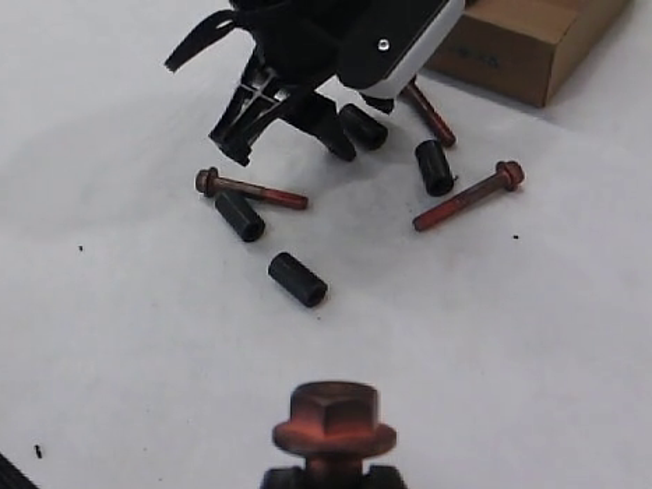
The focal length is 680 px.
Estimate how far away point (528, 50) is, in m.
0.43
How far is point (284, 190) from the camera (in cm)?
44.4
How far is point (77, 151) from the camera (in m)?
0.48
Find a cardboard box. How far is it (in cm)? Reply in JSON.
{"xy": [518, 49], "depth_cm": 43.3}
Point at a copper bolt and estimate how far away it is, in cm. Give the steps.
Pixel: (207, 182)
Edge pixels: (195, 179), (304, 196)
Size in the image = √((304 − 195)² + (196 − 179)²) = 110 px
Real size ≈ 7.3 cm
Depth = focal length × real size / size in the image = 680 × 7.3 / 110 = 45.1 cm
